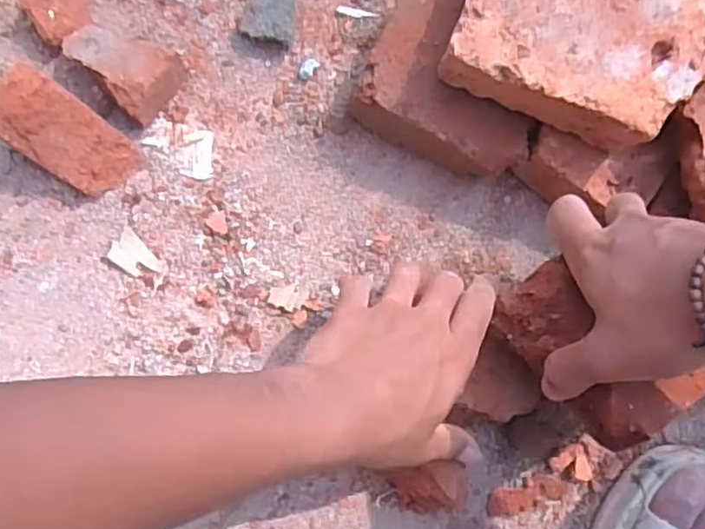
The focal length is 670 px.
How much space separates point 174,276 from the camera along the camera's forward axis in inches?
18.56

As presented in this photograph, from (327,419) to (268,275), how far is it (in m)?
0.19

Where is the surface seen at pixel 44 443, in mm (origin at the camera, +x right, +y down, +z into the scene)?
(-99, 57, 213)

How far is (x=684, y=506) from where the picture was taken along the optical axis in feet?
1.43

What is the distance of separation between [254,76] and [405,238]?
0.528 feet

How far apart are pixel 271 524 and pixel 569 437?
0.22 meters

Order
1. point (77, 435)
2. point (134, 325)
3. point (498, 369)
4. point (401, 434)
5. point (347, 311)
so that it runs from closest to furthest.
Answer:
point (77, 435)
point (401, 434)
point (347, 311)
point (498, 369)
point (134, 325)

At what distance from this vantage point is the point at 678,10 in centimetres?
40.3

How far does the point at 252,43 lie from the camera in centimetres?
49.6

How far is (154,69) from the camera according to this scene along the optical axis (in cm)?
44.4

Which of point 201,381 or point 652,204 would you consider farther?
point 652,204

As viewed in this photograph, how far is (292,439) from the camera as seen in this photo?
292 mm

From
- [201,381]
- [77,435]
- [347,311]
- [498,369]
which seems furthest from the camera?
[498,369]

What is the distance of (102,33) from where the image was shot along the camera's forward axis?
443 mm

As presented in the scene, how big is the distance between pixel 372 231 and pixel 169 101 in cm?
17.3

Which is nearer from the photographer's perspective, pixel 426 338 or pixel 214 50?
pixel 426 338

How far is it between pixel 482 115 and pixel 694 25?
0.430 ft

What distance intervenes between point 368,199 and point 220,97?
13.0 cm

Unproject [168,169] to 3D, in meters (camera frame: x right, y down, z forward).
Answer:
(-0.131, -0.067, 0.481)

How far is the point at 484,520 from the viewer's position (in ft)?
1.52

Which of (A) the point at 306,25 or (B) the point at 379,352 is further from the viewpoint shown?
(A) the point at 306,25

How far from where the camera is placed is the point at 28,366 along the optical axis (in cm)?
45.5

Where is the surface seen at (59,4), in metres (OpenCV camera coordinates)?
(-0.203, -0.180, 0.474)
